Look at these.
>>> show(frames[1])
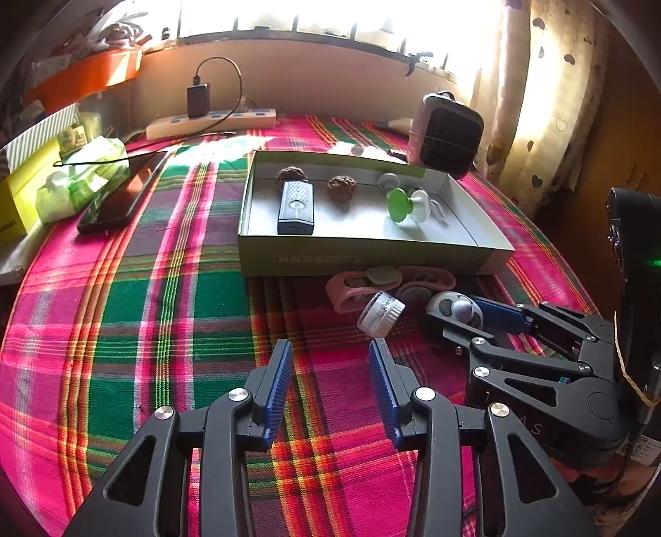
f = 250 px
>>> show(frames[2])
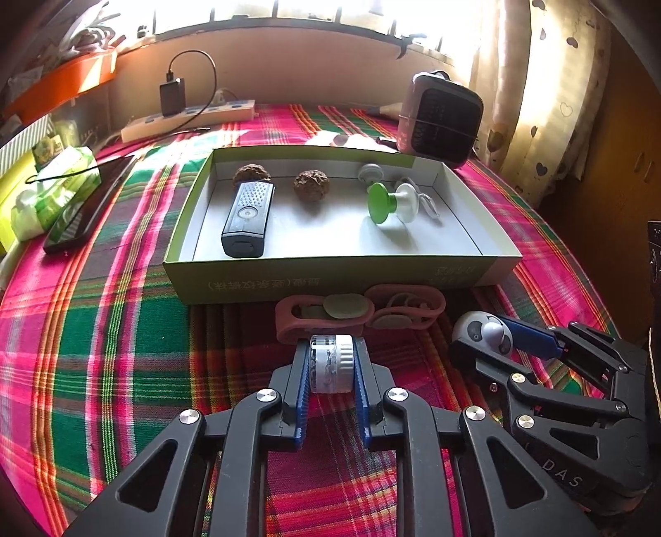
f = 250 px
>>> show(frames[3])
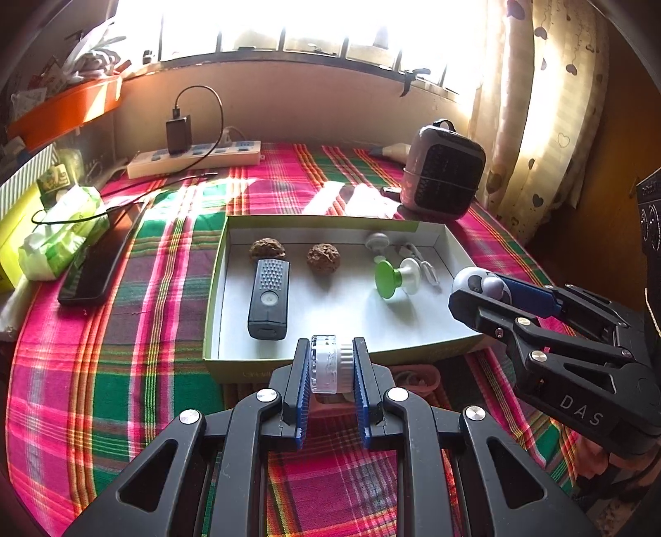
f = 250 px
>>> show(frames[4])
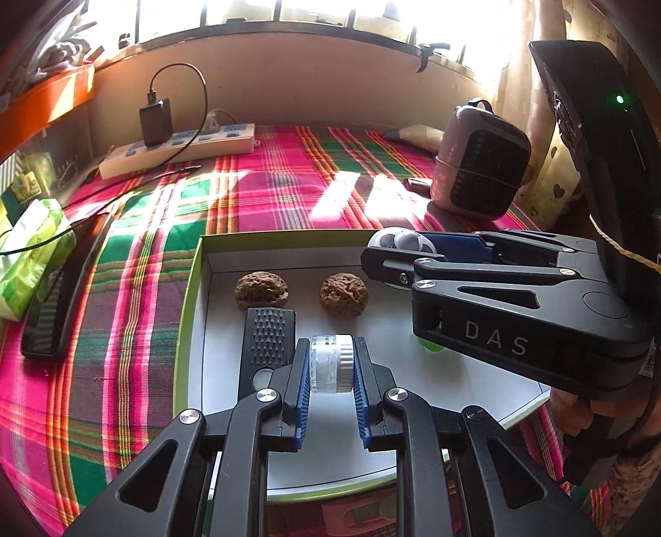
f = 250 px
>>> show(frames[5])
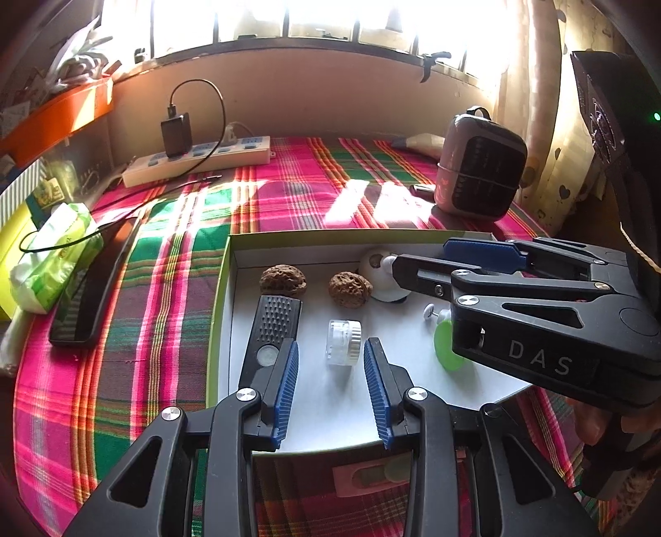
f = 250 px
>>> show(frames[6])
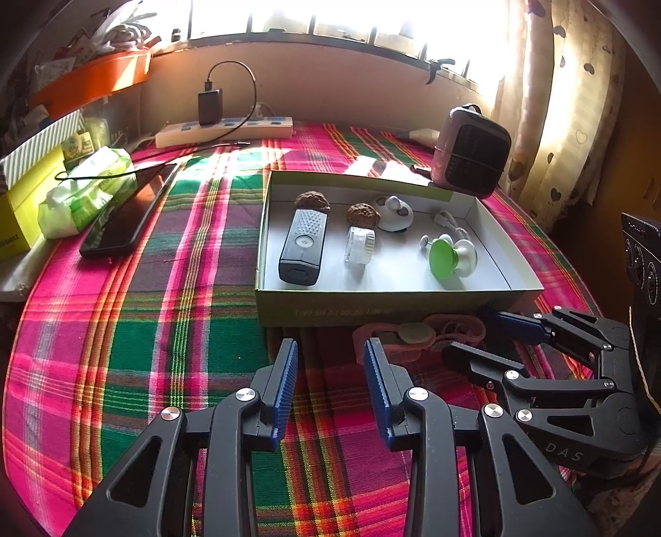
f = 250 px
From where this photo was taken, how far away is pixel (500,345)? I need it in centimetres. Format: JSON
{"answer_cm": 17.1}
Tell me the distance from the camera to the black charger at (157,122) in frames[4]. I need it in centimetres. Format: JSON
{"answer_cm": 24.4}
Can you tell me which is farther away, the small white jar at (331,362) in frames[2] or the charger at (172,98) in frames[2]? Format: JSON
{"answer": "charger"}
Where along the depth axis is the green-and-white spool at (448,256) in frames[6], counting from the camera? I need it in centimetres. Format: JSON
{"answer_cm": 18.7}
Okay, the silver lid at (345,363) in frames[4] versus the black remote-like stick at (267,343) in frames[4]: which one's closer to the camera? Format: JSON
{"answer": "silver lid"}
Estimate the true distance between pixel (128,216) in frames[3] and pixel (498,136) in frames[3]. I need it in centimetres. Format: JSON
{"answer_cm": 66.7}
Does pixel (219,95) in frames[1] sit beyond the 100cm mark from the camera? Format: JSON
{"answer": false}
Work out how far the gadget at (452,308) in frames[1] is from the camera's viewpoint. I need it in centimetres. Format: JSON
{"answer_cm": 15.6}
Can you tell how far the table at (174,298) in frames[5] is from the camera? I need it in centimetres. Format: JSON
{"answer_cm": 17.7}
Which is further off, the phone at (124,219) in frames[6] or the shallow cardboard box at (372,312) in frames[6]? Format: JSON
{"answer": "phone"}
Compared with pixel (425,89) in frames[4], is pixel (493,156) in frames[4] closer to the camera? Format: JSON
{"answer": true}
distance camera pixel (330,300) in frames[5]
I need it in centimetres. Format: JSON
{"answer_cm": 18.7}
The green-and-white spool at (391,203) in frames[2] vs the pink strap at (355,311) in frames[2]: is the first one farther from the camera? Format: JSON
{"answer": true}
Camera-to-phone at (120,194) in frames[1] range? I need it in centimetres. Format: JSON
{"answer_cm": 20.3}
